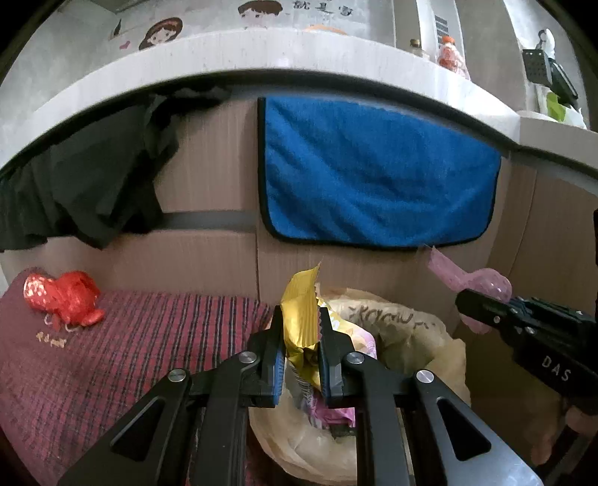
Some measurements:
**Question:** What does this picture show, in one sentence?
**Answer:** Two black grippers work near a lined bin in front of a counter, one holding a yellow wrapper and the other a translucent pink item.

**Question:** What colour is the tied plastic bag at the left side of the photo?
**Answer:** Bright red

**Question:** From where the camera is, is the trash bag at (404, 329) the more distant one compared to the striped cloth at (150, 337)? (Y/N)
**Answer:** Y

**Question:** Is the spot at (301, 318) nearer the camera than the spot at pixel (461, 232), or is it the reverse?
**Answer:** The spot at (301, 318) is closer.

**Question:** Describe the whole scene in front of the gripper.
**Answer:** A black two-fingered gripper holds a shiny yellow wrapper over a bin lined with a pale plastic bag. Behind it, a blue towel and a dark cloth hang over wood-look cabinet fronts below a light countertop. A striped dark red cloth with a tied red bag on it is on the left, and another gripper arm comes in from the right.

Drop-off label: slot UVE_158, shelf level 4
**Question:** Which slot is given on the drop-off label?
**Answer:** The slot given is UVE_158.

